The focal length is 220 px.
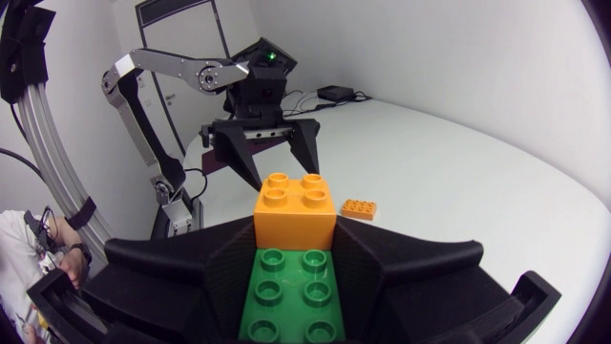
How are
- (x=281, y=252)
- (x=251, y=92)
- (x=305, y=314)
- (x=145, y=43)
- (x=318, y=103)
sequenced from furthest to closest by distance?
(x=145, y=43), (x=318, y=103), (x=251, y=92), (x=281, y=252), (x=305, y=314)

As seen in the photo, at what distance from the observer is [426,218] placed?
0.350 m

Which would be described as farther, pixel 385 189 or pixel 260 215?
pixel 385 189

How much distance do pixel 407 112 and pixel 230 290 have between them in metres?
0.923

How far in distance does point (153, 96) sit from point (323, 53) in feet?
7.386

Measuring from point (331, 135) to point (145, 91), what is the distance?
2.650m

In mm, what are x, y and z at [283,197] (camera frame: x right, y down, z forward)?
(-6, 15, 89)

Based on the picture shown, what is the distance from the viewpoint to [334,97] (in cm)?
112.3

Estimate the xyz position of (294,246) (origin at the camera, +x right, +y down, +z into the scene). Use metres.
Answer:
(-0.001, 0.038, 0.093)

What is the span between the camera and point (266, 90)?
25.4 cm

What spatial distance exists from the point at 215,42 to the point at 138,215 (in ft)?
7.225

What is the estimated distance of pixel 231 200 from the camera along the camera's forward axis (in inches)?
22.36

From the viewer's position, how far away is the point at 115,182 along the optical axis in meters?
1.356

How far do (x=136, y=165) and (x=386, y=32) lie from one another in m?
2.368

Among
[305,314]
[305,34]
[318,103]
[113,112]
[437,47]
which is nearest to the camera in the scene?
[305,314]

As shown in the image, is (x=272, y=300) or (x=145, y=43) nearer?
(x=272, y=300)

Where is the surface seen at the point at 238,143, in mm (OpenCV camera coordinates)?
(-64, -18, 228)

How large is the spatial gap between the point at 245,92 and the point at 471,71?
0.702 m

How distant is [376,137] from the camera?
68.6 cm

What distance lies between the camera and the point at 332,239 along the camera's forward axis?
9.1 centimetres

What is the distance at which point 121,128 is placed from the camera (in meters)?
1.635

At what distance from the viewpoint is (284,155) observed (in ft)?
2.408

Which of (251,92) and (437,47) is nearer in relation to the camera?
(251,92)
